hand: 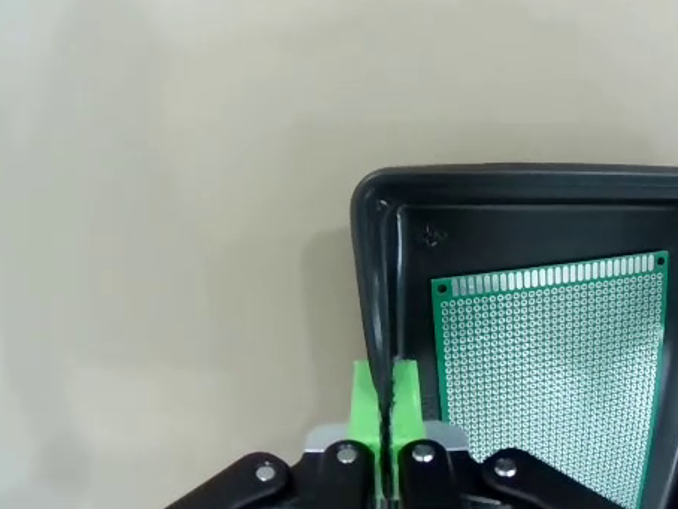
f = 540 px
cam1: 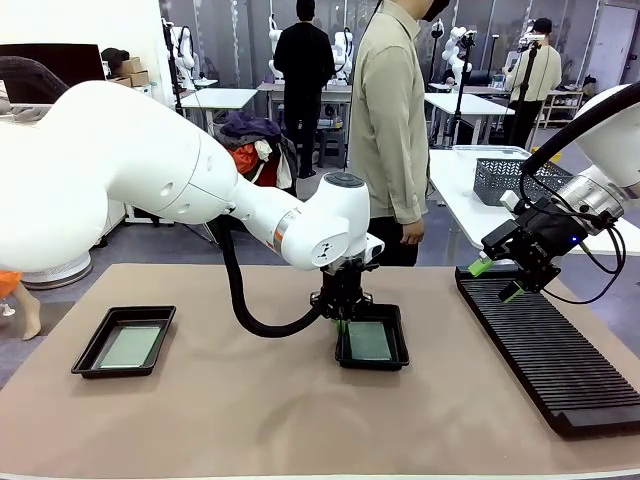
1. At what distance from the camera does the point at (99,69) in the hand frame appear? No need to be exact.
0.15 m
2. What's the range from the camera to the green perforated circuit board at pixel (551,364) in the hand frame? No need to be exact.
0.17 m
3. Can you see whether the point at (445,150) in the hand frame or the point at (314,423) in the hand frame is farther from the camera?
the point at (314,423) in the hand frame
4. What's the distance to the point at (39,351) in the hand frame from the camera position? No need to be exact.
0.18 m
